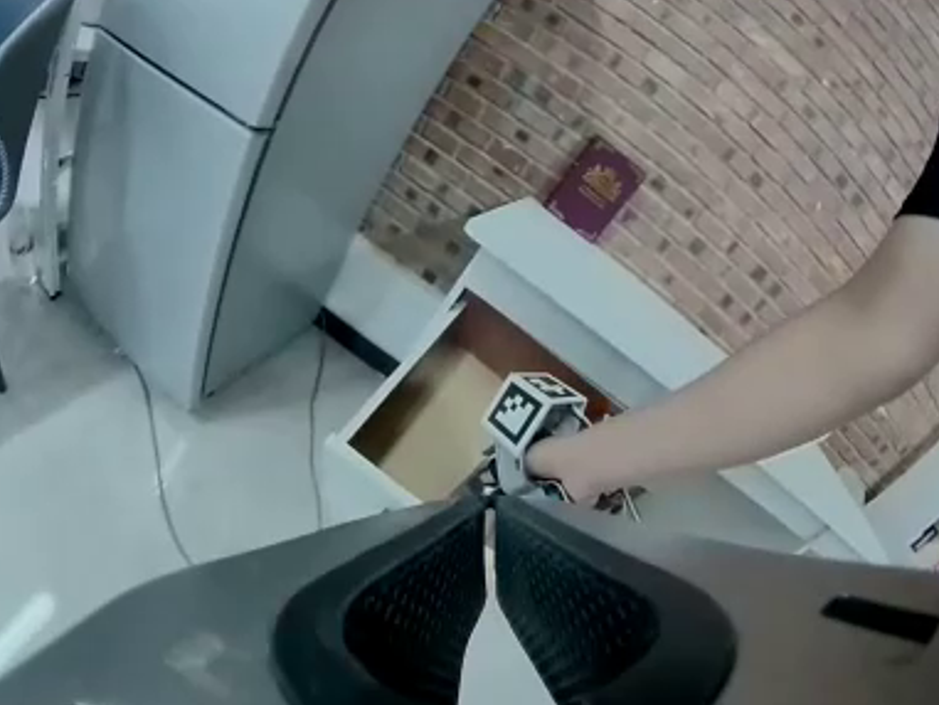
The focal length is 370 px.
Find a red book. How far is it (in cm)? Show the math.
Pixel: (602, 188)
Opposite edges: (568, 167), (620, 209)
Size in the image = sqrt((620 - 568)**2 + (209 - 167)**2) = 67 px
Real size ~ 16.3 cm
Depth = focal length * real size / size in the image = 370 * 16.3 / 67 = 90.0 cm
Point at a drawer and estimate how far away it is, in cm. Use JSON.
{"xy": [422, 405], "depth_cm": 53.7}
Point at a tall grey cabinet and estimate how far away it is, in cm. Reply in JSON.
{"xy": [277, 11], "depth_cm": 34.9}
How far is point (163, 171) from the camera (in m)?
0.469
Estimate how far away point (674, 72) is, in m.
0.752
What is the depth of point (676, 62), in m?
0.742
